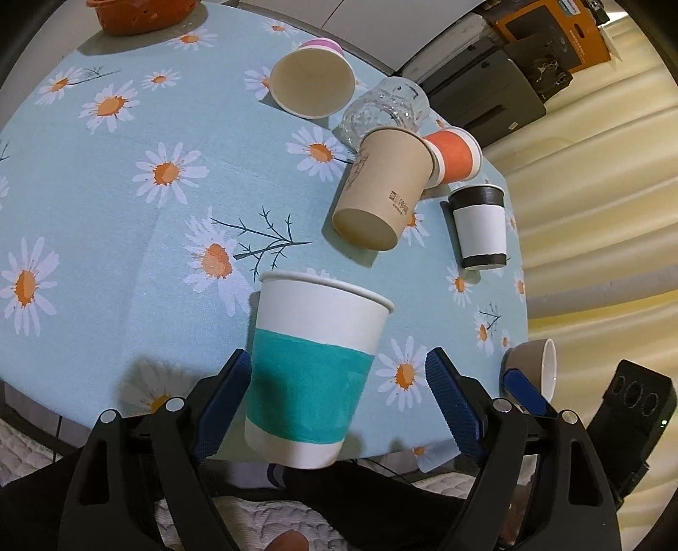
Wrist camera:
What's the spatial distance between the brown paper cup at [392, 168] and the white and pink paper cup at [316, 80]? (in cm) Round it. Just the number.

11

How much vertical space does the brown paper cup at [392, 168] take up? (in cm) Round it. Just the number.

6

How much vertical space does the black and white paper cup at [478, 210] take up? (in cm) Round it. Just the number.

7

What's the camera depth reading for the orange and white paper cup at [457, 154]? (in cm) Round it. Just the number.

24

